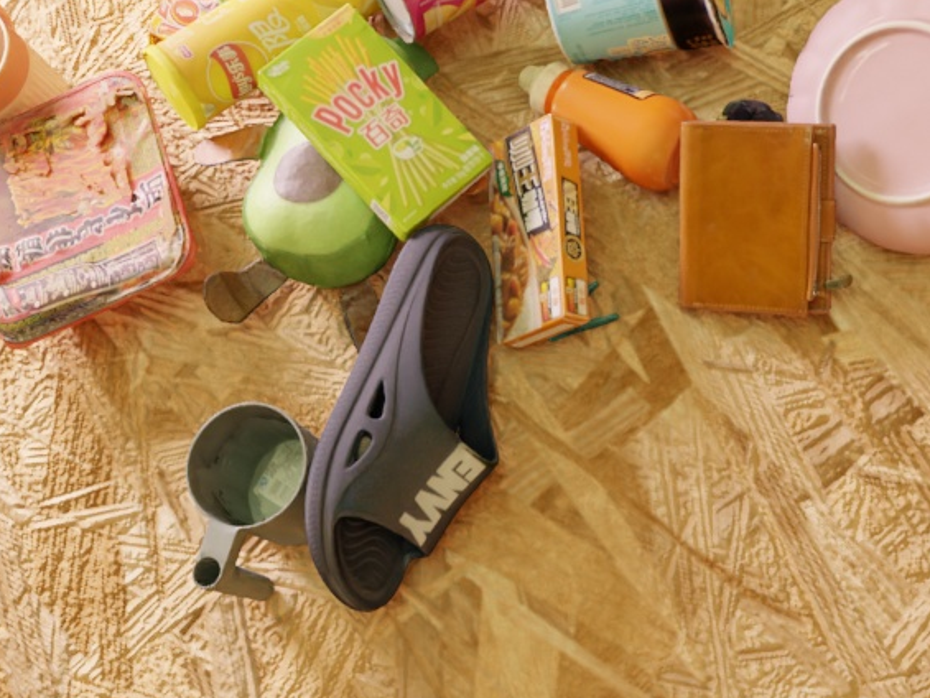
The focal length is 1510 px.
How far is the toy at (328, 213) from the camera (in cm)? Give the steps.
Opposite edges: (425, 49), (220, 321)
Physical span ≈ 24.9 cm
Apparent span = sqrt((425 - 220)^2 + (321 - 49)^2) = 341 px
Depth = focal length * physical span / apparent span = 1510 * 24.9 / 341 = 110.3 cm
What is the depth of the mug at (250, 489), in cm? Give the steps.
Opposite edges: (256, 402), (237, 596)
Physical span ≈ 13.2 cm
Apparent span = sqrt((256 - 237)^2 + (596 - 402)^2) = 195 px
Depth = focal length * physical span / apparent span = 1510 * 13.2 / 195 = 102.2 cm
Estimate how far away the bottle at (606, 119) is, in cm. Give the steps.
Opposite edges: (518, 83), (680, 137)
Physical span ≈ 12.4 cm
Apparent span = sqrt((680 - 518)^2 + (137 - 83)^2) = 171 px
Depth = focal length * physical span / apparent span = 1510 * 12.4 / 171 = 109.5 cm
